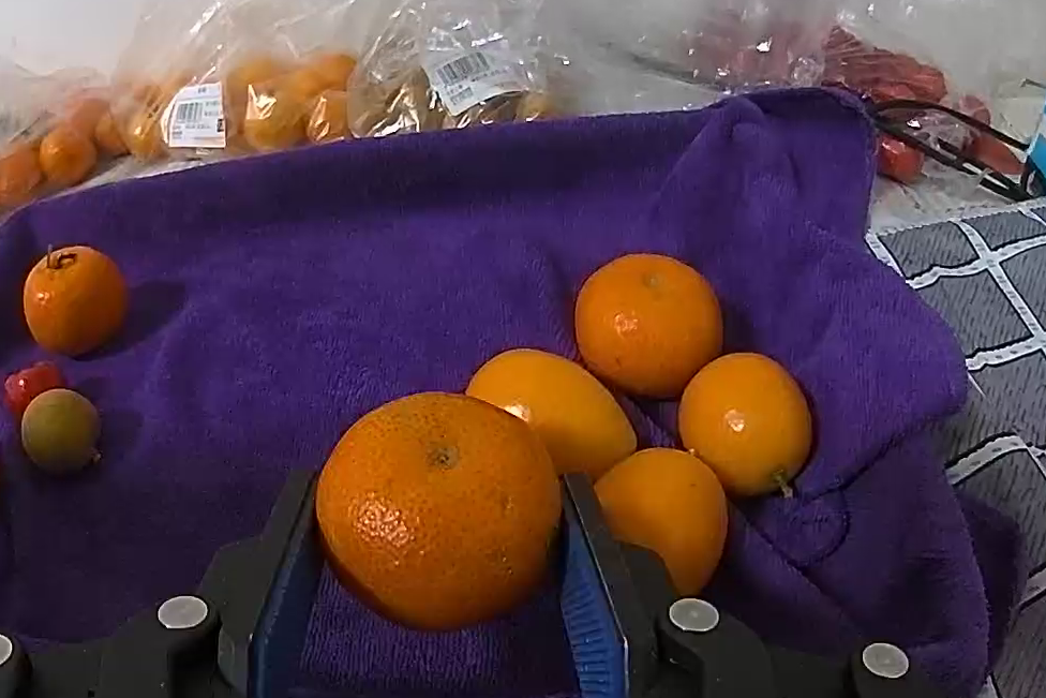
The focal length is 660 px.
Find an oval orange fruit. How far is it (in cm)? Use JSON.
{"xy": [439, 502], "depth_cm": 9.7}
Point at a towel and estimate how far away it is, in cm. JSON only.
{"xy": [315, 284], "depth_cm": 23.5}
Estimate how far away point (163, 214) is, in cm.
26.4
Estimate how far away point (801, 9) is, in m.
0.224
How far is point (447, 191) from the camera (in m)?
0.247
